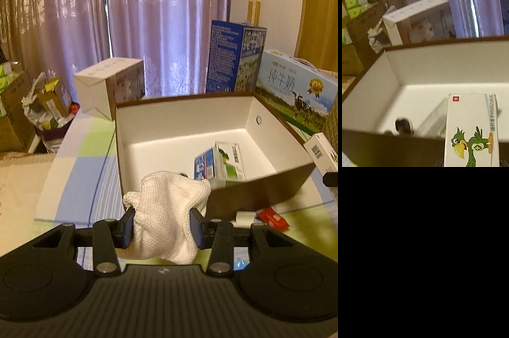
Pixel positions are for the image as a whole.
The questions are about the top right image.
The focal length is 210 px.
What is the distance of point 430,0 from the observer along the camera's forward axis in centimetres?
70.3

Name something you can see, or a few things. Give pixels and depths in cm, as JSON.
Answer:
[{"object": "ointment carton", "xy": [472, 144], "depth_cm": 13.2}]

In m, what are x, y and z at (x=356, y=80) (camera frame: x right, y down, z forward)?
(-0.143, -0.010, 0.434)

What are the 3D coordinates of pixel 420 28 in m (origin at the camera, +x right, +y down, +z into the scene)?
(-0.020, -0.166, 0.641)

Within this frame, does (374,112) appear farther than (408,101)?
No

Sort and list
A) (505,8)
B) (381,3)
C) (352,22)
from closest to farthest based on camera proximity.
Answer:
(505,8) < (352,22) < (381,3)

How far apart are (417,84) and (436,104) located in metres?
0.10

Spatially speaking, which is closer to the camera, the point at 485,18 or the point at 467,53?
the point at 467,53

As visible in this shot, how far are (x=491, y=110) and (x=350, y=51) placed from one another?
1.25m

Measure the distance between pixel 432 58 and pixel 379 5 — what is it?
3.668ft

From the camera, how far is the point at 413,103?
501 millimetres

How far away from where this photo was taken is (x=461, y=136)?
0.452 ft

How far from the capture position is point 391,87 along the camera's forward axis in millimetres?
541

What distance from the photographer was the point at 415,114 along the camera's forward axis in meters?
0.47

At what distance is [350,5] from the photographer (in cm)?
146.4

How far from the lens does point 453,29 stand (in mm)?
697

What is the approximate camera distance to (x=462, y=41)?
0.43m

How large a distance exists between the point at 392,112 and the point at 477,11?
1223mm
